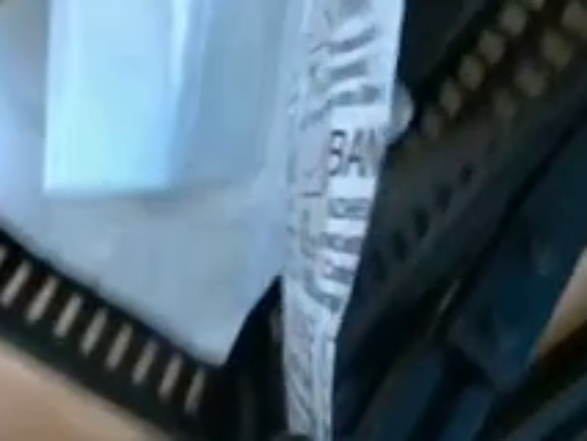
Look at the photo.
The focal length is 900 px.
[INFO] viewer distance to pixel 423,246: 0.18 m
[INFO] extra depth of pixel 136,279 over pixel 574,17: 0.03 m
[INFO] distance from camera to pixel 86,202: 0.20 m
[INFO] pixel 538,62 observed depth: 0.19 m
